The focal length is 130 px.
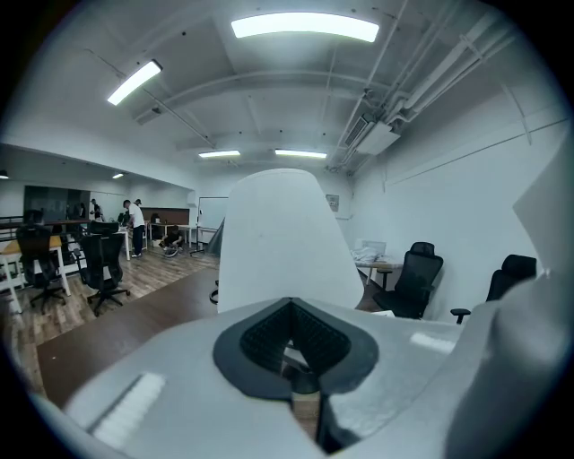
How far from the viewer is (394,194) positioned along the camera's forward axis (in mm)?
2222

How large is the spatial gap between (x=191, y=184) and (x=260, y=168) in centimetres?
253.8

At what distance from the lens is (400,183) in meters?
2.04

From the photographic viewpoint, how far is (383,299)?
1.23 metres

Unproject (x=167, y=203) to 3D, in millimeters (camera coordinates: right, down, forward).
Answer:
(-4387, -993, 3897)

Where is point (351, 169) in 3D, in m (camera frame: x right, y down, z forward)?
(2.059, -2.026, 4.008)

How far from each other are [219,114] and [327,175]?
346.1 cm

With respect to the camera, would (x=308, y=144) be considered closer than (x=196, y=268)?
No

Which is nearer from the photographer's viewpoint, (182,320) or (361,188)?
(182,320)

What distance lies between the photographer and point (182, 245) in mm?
3824

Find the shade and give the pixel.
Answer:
[282, 242]

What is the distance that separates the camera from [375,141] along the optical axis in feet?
6.25

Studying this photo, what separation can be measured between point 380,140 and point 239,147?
11.377 ft

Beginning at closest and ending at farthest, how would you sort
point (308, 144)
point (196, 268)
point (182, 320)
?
point (182, 320), point (196, 268), point (308, 144)

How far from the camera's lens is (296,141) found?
3.14m

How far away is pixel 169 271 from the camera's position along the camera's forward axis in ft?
6.99

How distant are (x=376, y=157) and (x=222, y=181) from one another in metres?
4.66

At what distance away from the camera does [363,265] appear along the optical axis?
5.216ft
